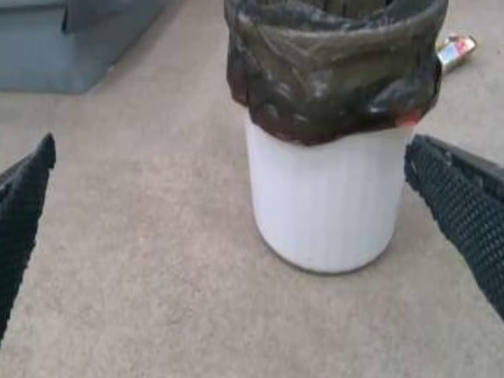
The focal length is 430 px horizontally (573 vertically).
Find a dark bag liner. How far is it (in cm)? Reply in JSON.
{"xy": [333, 59], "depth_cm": 41.8}
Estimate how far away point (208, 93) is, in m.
0.99
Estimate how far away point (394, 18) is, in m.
0.42
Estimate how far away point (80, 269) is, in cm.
61.1
